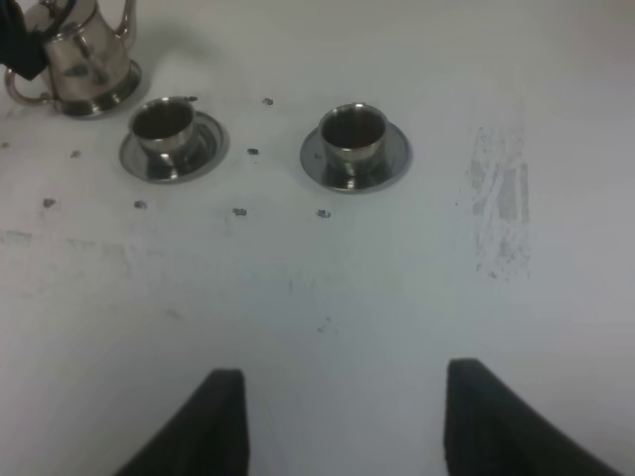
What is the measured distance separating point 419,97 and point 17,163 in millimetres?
384

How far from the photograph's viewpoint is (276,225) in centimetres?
48.5

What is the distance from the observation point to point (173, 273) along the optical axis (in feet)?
1.52

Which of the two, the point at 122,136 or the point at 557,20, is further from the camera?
the point at 557,20

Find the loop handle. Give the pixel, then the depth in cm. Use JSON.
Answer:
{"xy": [18, 88], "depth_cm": 64.1}

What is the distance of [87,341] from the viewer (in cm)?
42.9

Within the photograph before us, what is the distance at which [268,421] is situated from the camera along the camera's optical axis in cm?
37.8

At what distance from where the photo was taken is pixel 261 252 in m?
0.47

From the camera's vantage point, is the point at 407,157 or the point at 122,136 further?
the point at 122,136

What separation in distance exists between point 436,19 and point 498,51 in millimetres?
88

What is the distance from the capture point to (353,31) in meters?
0.66

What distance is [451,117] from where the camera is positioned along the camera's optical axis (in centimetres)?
55.4

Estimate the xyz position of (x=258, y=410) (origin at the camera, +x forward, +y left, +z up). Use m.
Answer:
(0.383, 0.036, -0.107)

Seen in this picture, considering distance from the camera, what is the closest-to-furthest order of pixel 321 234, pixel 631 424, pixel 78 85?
pixel 631 424 < pixel 321 234 < pixel 78 85

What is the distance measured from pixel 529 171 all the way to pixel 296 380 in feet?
0.87

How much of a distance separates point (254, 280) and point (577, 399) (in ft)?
1.16

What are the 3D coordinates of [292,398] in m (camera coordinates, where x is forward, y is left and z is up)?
(0.386, 0.015, -0.101)

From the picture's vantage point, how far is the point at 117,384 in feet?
0.37
